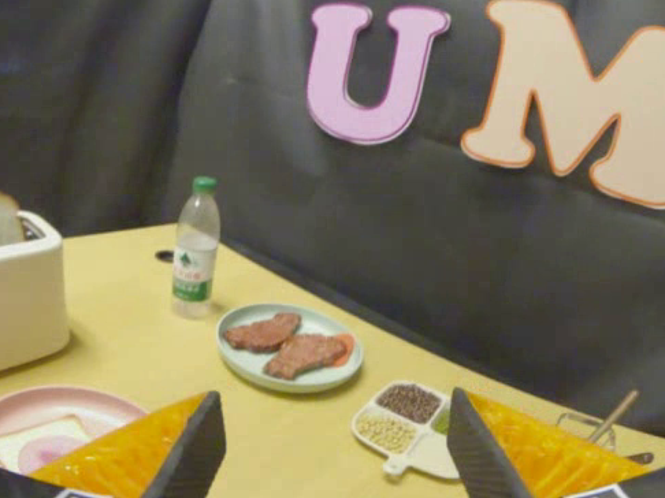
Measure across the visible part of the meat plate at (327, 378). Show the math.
True size: about 20.6 cm
Edge pixels: (217, 344), (363, 353)
Apparent size = sqrt((363 - 217)^2 + (353 - 344)^2) = 146 px
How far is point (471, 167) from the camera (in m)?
0.677
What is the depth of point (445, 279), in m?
0.727
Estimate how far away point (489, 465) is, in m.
0.096
